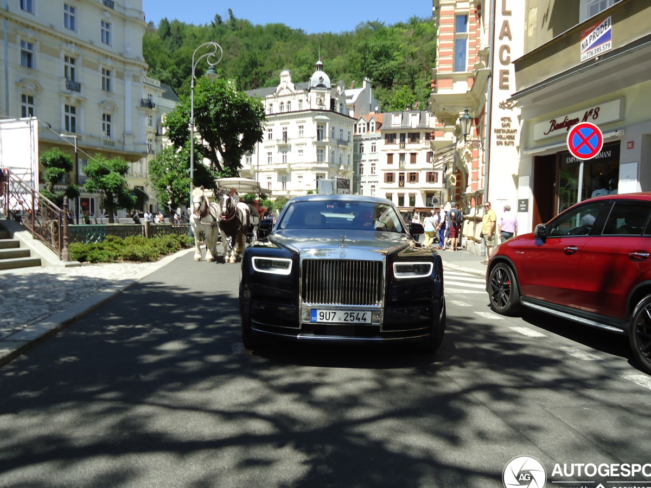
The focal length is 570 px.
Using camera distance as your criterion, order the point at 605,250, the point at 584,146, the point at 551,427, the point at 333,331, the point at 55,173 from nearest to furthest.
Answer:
the point at 551,427 → the point at 333,331 → the point at 605,250 → the point at 584,146 → the point at 55,173

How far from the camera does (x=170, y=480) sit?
3098mm

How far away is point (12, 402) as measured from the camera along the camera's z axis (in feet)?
14.2

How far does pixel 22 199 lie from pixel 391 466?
1416 centimetres

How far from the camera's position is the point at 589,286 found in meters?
6.41

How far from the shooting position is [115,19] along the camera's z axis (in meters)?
46.7

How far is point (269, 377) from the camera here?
5.03 metres

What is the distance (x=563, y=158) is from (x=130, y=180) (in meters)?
64.3

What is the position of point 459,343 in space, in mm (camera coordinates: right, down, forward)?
(1555, 1154, 6605)

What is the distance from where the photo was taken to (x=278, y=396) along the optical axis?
178 inches

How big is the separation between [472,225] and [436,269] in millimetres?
19158

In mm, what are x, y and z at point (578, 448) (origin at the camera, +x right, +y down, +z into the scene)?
(1610, 1303, 3628)

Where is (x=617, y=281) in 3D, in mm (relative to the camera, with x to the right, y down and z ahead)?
(3044, 394, 5955)

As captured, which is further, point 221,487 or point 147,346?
point 147,346

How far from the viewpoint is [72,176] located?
44.1m

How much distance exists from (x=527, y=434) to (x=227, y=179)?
33.7 metres

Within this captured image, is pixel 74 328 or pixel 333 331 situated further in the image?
pixel 74 328

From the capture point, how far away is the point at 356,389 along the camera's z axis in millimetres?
4743

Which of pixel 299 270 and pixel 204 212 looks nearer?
pixel 299 270

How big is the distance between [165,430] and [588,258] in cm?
501

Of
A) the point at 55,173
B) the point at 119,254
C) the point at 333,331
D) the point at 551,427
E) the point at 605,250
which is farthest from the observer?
the point at 55,173

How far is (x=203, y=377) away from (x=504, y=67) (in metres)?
18.4

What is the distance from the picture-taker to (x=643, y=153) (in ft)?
40.1
